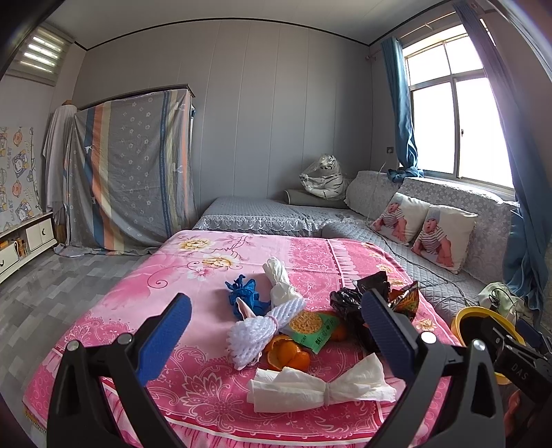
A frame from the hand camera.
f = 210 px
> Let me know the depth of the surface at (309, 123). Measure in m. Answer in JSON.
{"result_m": 2.306}
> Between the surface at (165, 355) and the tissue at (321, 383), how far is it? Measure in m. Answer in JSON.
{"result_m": 0.179}
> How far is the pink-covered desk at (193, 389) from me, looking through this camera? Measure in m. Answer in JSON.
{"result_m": 0.188}
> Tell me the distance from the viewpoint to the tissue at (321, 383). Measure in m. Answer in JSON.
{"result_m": 0.182}
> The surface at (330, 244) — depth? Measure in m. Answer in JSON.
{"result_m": 0.691}
